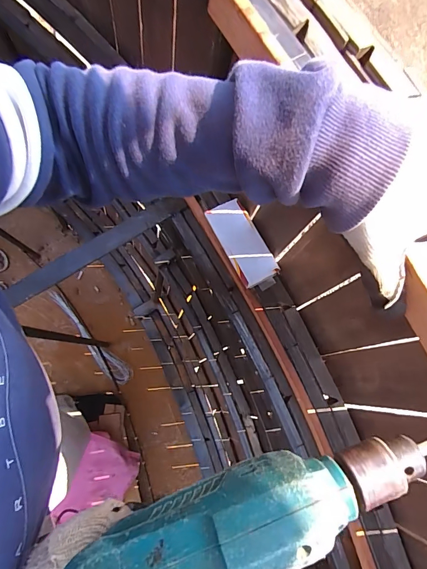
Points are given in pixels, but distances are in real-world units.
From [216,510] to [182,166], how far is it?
20.5cm

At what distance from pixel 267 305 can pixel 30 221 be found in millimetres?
1258

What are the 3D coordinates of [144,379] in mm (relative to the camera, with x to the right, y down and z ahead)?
(-259, 357, 1325)

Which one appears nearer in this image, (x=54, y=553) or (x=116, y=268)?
(x=54, y=553)

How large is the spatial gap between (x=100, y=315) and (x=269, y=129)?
1.304 metres

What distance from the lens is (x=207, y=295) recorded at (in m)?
0.786

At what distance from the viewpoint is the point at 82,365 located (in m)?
1.320

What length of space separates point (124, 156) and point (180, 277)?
0.582 m

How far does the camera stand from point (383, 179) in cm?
18.8

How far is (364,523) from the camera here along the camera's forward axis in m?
0.457

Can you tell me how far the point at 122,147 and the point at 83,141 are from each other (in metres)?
0.029

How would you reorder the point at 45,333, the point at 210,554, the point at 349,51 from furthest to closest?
the point at 45,333
the point at 349,51
the point at 210,554

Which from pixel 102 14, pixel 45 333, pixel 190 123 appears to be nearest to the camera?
pixel 190 123

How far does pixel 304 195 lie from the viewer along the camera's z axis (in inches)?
8.56

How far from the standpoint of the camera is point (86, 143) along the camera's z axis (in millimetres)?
243

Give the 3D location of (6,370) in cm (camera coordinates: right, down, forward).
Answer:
(-15.5, 6.4, 26.6)

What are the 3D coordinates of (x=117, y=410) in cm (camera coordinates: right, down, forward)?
(-33.3, 43.6, 122.0)

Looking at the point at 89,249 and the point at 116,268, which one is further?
the point at 116,268

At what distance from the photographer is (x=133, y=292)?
3.813ft

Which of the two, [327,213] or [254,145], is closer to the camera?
[254,145]

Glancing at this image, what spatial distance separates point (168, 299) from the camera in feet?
3.583

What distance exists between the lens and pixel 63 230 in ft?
4.795

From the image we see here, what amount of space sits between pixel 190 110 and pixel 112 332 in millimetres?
1255
